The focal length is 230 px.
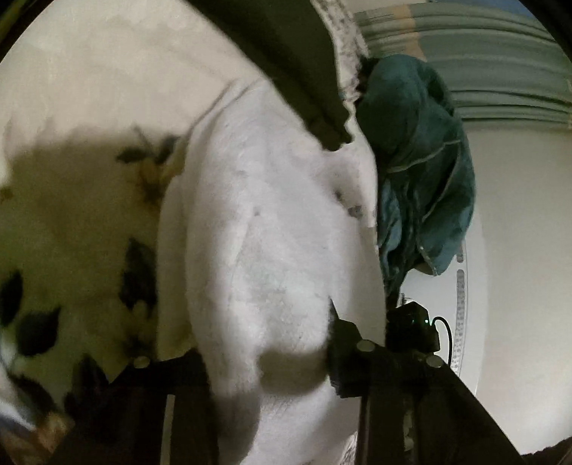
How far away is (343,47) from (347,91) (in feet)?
0.596

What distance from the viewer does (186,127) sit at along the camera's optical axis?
5.69 inches

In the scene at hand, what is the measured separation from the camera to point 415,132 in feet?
1.647

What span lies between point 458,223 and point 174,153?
922mm

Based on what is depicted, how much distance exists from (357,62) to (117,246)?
0.747m

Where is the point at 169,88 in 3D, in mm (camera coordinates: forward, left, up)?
(128, 84, 106)

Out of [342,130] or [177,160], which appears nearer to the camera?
[177,160]

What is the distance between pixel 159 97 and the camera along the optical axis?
4.86 inches

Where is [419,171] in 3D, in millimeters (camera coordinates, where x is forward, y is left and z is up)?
(606, -404, 189)

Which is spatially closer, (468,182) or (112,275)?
(112,275)

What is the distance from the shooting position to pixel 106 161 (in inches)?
3.82

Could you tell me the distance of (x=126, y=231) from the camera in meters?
0.107

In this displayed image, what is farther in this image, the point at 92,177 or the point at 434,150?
the point at 434,150

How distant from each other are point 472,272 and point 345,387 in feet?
3.676

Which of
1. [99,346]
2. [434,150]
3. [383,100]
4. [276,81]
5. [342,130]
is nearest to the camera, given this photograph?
[99,346]

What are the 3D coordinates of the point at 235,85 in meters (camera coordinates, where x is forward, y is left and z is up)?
(0.180, 0.046, 0.137)

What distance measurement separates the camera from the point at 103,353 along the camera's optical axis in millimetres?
84

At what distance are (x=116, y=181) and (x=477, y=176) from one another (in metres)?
1.488

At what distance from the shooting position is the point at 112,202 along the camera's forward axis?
10.1cm

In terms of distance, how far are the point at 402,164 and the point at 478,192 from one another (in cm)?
81.9

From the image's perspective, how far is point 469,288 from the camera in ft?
2.557

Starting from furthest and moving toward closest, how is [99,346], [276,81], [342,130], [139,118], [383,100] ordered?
1. [383,100]
2. [342,130]
3. [276,81]
4. [139,118]
5. [99,346]

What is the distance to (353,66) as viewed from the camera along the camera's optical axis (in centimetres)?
50.3
